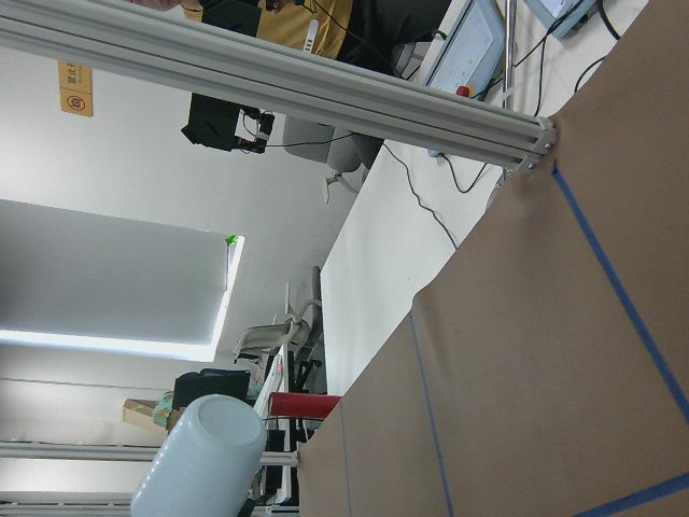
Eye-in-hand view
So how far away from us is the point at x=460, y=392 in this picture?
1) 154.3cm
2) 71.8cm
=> 2)
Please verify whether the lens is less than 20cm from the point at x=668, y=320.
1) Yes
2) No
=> 2)
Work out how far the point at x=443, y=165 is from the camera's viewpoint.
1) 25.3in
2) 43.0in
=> 2)
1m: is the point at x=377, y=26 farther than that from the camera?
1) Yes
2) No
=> 1)
